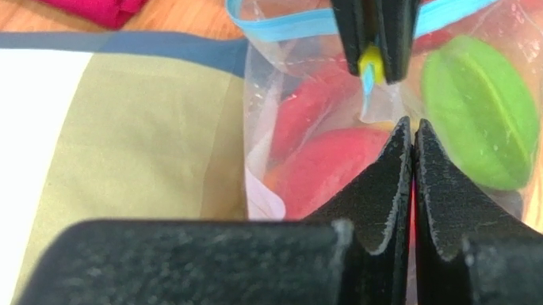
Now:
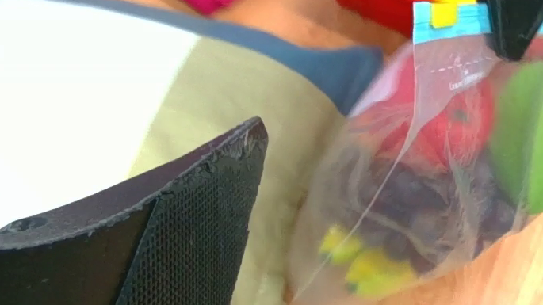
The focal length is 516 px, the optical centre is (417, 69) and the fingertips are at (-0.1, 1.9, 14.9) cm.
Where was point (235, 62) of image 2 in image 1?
[140, 74]
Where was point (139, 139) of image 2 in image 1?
[40, 190]
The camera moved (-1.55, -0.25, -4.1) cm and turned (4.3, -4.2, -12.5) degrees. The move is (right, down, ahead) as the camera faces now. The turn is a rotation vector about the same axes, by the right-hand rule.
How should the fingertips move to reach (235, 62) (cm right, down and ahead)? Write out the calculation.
Match in image 1: (140, 74)
Lens distortion: small
Corrected for the turn = (140, 74) rotated by (-4.3, 4.2, 12.5) degrees = (188, 58)
Shift in x = 188 − 235 = -47 px
Pixels from centre = 188 − 417 = -229 px
Depth = (focal length × move right − pixels from centre × move ahead) ÷ shift = (516 × (-1.55) − (-229) × (-4.1)) ÷ (-47) = (-799.8 − 938.9) ÷ (-47) = -1738.7 ÷ (-47) = 37.0 cm
Right of the camera = (x − centre x) × depth ÷ focal length = (235 − 417) × 37.0 ÷ 516 = -13.1 cm
Down from the camera = (y − centre y) × depth ÷ focal length = (62 − 69) × 37.0 ÷ 516 = -0.5 cm
From the fingertips = (right, down, depth) − fingertips = (-13.1, -0.5, 37.0) − (-0.1, 1.9, 14.9) = (-13.0, -2.4, 22.1) cm
Between the fingers? no
